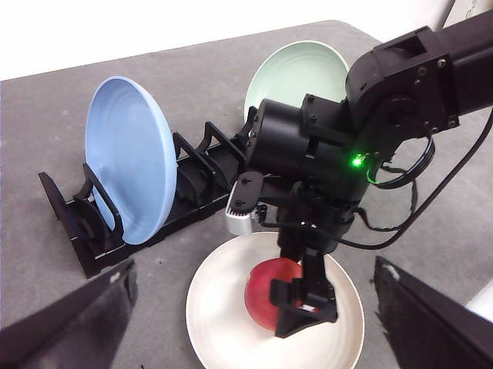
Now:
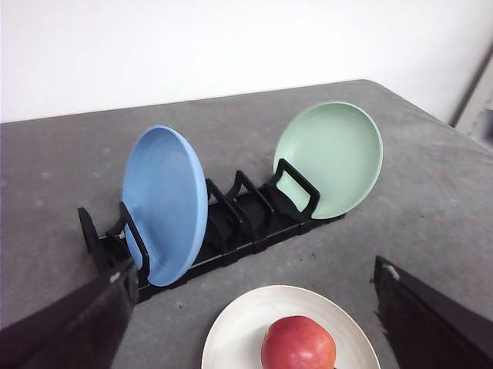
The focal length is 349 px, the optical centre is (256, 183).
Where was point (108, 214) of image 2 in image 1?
[73, 178]
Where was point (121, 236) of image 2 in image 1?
[90, 199]
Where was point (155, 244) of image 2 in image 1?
[127, 204]
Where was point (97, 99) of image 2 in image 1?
[47, 58]
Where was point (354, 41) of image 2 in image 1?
out of view
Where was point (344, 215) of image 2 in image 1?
hidden
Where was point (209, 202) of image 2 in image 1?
[180, 157]
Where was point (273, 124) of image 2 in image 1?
[241, 72]
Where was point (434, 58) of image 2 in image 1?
out of view
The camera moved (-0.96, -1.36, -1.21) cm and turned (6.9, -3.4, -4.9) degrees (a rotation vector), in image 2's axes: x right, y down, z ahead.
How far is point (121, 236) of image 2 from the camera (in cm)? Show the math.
In image 1: (90, 199)
Lens distortion: small
Without the rotation = (90, 199) rotated by (-6.9, 3.4, 4.9) degrees = (111, 227)
Disparity in x = 111 − 121 = -10 px
Pixels from centre = 111 − 256 = -145 px
Depth = (focal length × move right − pixels from centre × move ahead) / disparity = (349 × (-0.96) − (-145) × (-1.21)) / (-10) = (-335.04 − 175.45) / (-10) = -510.49 / (-10) = 51.0 cm
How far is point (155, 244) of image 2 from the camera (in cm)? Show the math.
In image 1: (127, 204)
Lens distortion: small
Without the rotation = (127, 204) rotated by (-6.9, 3.4, 4.9) degrees = (146, 236)
Disparity in x = 146 − 155 = -9 px, too small to triangulate
Depth ≈ 49.2 cm
